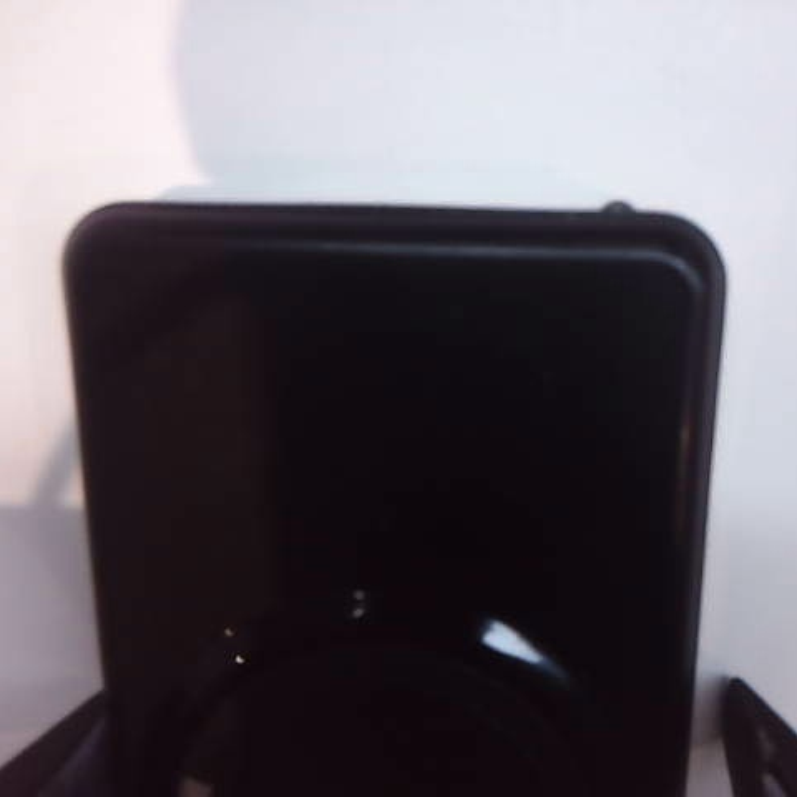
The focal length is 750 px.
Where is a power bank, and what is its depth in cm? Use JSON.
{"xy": [389, 497], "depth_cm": 8.4}
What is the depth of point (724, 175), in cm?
8.3
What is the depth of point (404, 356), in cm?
8.1
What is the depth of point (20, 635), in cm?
10.2
